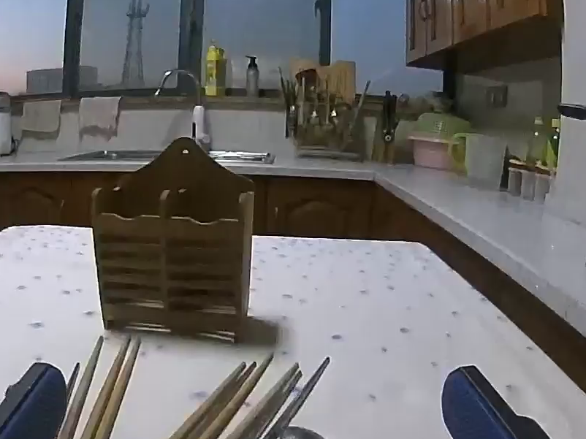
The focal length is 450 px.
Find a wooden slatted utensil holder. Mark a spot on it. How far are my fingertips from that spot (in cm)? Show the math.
Where the fingertips would meet: pixel (256, 361), depth ≈ 12.9 cm
Wooden slatted utensil holder: pixel (175, 225), depth ≈ 39.3 cm
Ahead = object depth - fingertip depth = 39.3 - 12.9 = 26.4 cm
Right of the fingertips ≈ -6.9 cm
Down from the fingertips ≈ -4.7 cm
Total distance = √(ahead² + right² + down²) = √(26.4² + (-6.9)² + (-4.7)²) = 27.7 cm
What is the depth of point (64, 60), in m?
2.101
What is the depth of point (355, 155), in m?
1.845
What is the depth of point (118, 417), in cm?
29.0
